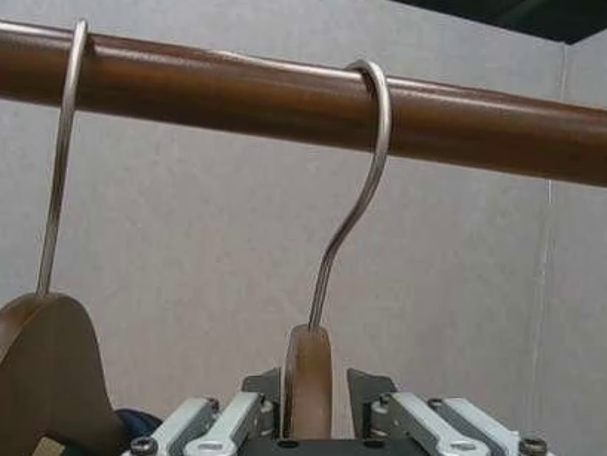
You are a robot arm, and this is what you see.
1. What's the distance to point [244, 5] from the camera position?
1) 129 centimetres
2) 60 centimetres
1)
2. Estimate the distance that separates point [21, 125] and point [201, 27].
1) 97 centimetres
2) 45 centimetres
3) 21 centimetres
2)
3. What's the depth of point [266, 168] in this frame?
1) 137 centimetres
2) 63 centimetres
1)
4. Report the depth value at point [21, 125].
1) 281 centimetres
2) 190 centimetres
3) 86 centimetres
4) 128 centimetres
4)
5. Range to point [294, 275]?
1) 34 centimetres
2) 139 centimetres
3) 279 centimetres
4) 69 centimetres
2)
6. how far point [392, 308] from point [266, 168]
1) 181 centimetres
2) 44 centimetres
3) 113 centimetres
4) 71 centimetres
2)
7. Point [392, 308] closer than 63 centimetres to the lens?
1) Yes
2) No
2)
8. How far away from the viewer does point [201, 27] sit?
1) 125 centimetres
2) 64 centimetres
1)
